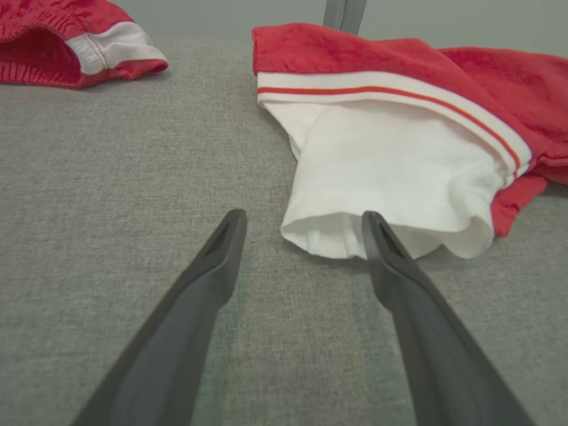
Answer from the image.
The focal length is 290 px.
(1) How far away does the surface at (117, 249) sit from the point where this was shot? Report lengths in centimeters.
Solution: ~11.7 centimeters.
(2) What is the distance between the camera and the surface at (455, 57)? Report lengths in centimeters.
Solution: ~14.8 centimeters.
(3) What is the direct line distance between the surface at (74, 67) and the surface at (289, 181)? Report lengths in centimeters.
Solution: ~15.5 centimeters.
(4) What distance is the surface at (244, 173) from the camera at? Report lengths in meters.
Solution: ~0.149 meters.
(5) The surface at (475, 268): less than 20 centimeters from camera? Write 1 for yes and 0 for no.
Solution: 1
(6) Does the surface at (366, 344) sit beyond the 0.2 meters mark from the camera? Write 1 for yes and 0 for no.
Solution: 0
